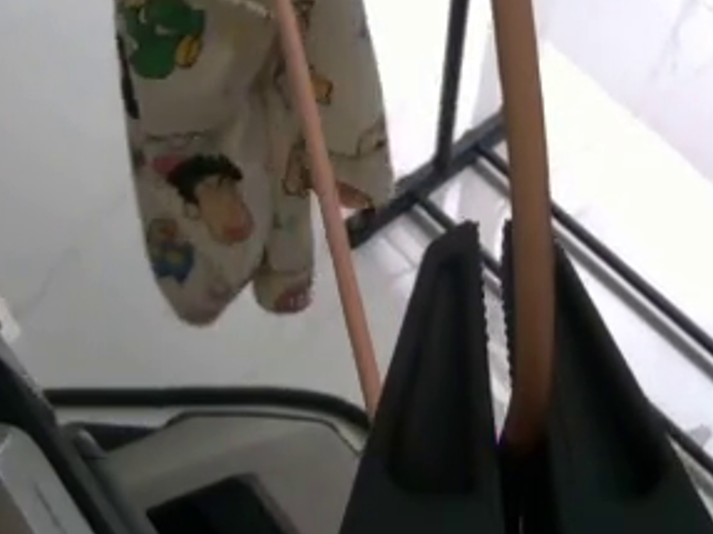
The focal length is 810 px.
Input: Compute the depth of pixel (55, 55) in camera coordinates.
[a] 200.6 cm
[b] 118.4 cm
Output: b
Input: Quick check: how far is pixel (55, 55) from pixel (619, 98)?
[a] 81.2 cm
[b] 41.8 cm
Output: a
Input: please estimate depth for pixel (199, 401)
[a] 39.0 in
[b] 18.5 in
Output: a
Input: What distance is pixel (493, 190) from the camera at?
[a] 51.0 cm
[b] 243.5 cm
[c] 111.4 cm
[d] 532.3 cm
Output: c
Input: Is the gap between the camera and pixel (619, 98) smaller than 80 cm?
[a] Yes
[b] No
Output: b
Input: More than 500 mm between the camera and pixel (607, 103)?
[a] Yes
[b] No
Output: a
